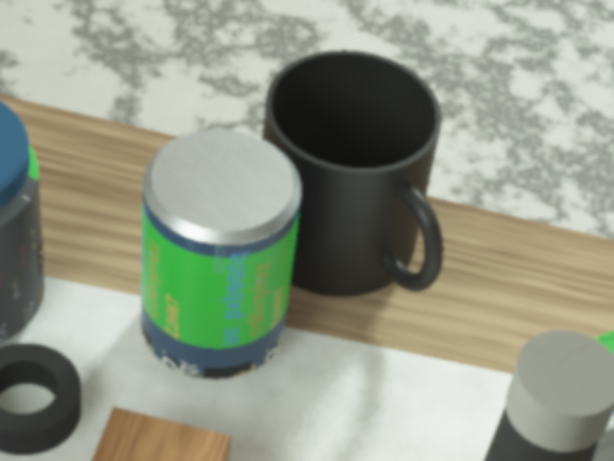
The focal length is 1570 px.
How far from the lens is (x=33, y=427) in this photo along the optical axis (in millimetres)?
742

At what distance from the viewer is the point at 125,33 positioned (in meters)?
2.277

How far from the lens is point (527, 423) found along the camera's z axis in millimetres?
431

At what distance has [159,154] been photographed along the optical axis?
744 mm

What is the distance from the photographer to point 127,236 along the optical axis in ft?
2.811

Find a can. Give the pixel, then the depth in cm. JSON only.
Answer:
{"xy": [216, 253], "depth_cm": 71.9}

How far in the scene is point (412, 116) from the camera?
0.840 m
